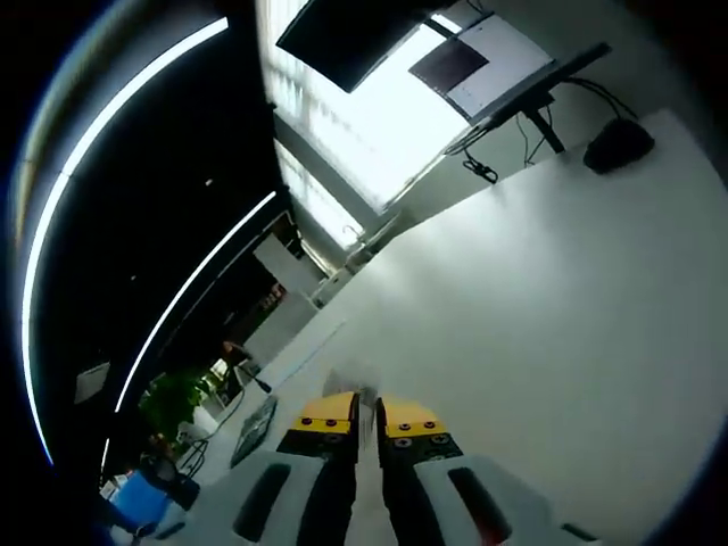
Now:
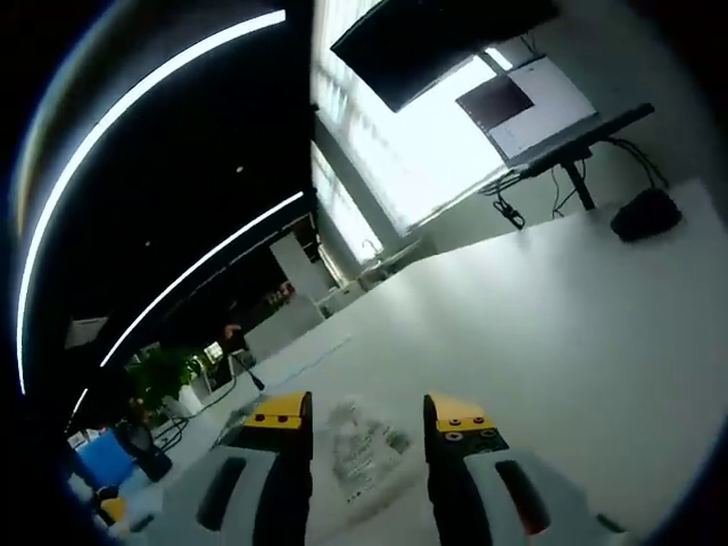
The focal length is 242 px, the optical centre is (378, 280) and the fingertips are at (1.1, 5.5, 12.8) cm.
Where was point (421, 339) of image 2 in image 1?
[411, 311]
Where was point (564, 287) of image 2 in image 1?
[548, 236]
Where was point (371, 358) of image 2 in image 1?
[368, 337]
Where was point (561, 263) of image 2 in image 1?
[541, 211]
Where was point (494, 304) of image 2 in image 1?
[480, 259]
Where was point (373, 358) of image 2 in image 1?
[370, 336]
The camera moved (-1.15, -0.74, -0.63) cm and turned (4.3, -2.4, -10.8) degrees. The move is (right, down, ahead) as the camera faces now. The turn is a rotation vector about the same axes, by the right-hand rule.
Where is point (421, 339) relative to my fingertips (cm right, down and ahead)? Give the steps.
In image 1: (411, 311)
Lens distortion: small
With the camera's turn undone = (411, 311) rotated by (-4.3, 2.4, 10.8) degrees = (414, 337)
Disparity in x = 414 − 421 = -7 px, too small to triangulate
Depth by eye ≈ 30.0 cm
Right of the camera ≈ 5.4 cm
Down from the camera ≈ 7.5 cm
Offset = (right, down, depth) − fingertips = (5.4, 7.5, 30.0) − (1.1, 5.5, 12.8) = (4.3, 2.0, 17.2) cm
Between the fingers? no
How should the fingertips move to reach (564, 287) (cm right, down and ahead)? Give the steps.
In image 1: (548, 236)
Lens distortion: too large to triangulate
Depth by eye ≈ 18.7 cm
Right of the camera ≈ 18.4 cm
Down from the camera ≈ 0.6 cm
Offset = (right, down, depth) − fingertips = (18.4, 0.6, 18.7) − (1.1, 5.5, 12.8) = (17.3, -4.9, 5.9) cm
Between the fingers? no
